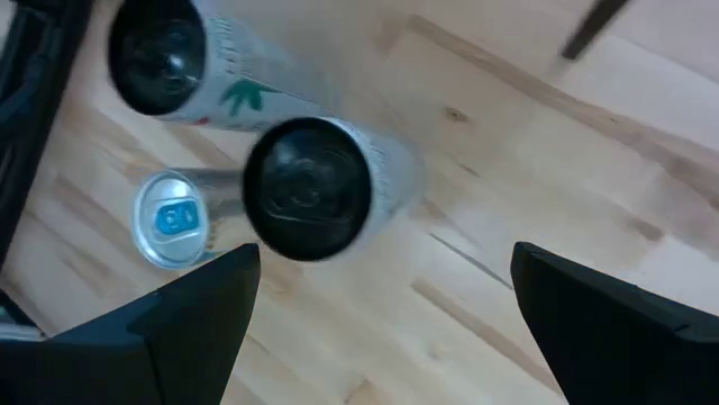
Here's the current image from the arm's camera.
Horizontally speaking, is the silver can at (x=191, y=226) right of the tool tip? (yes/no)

no

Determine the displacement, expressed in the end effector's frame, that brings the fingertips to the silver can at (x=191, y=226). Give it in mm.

left by 94 millimetres, down by 21 millimetres and forward by 70 millimetres

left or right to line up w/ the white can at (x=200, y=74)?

left

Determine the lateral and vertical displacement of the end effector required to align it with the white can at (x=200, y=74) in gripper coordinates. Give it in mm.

left by 74 millimetres and up by 52 millimetres

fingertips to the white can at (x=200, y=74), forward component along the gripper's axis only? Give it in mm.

61 millimetres

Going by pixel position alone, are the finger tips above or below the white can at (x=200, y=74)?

below

